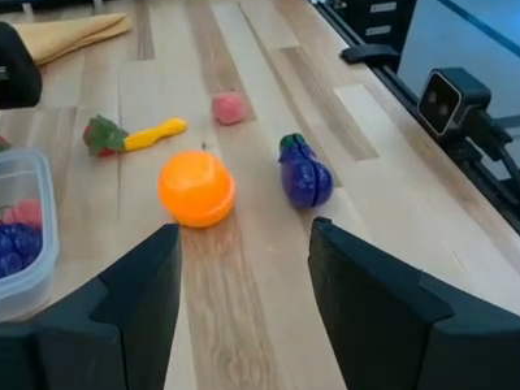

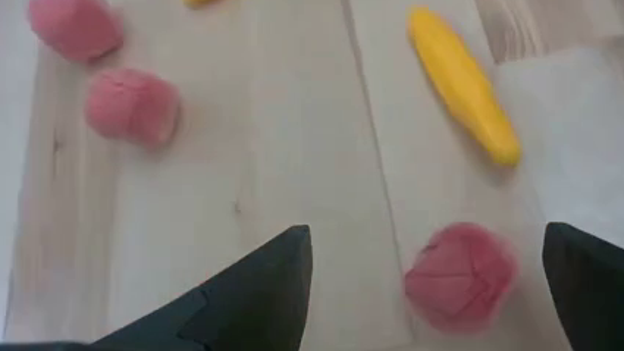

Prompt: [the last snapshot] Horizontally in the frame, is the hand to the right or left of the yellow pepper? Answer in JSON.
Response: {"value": "left"}

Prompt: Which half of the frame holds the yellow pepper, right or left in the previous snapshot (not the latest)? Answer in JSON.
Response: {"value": "left"}

